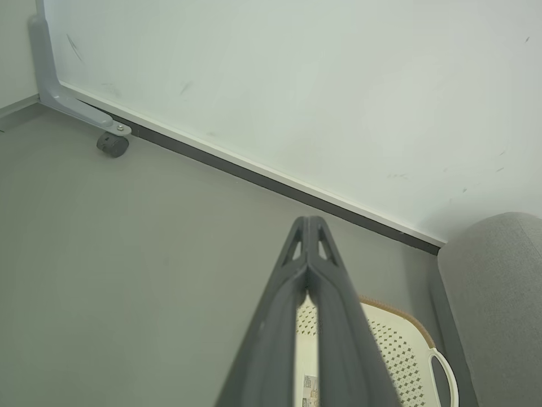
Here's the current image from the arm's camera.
Depth check: is the spot at (250, 28) in front of the spot at (79, 299) from the camera's point of view? Return a boolean. Answer: false
Depth check: is the basket at pixel (396, 350) in front of the spot at (60, 207) from the camera's point of view? Return a boolean. Answer: true
Depth check: is the spot at (355, 104) in front of the spot at (534, 304) from the camera's point of view? Return a boolean. Answer: false
